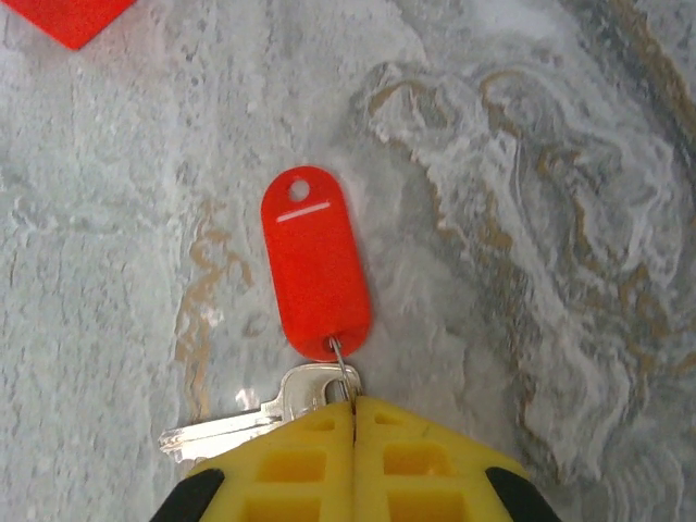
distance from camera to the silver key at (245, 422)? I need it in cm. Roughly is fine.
Roughly 11 cm

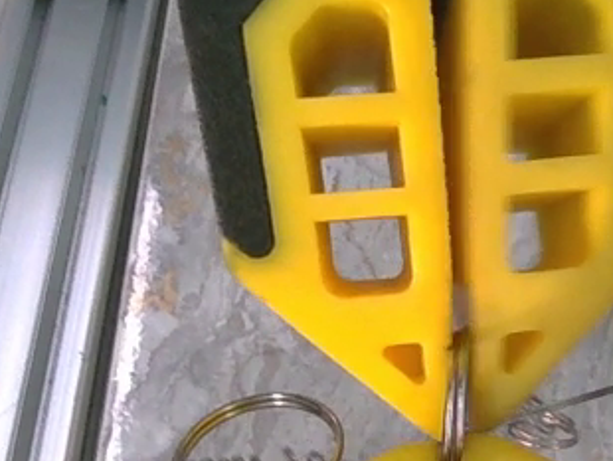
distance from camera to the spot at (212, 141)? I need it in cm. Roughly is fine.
Roughly 9 cm

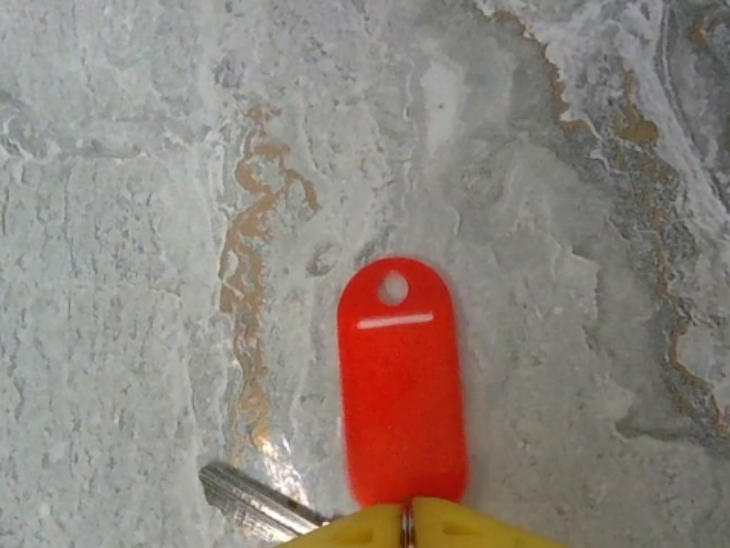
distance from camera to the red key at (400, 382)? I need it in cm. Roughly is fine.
Roughly 11 cm

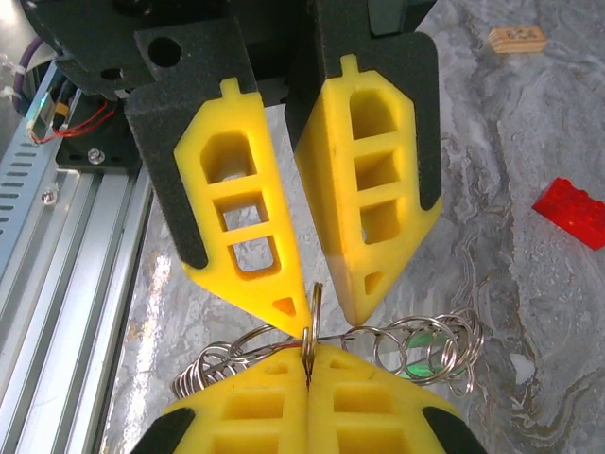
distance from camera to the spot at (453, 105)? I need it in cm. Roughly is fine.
Roughly 39 cm

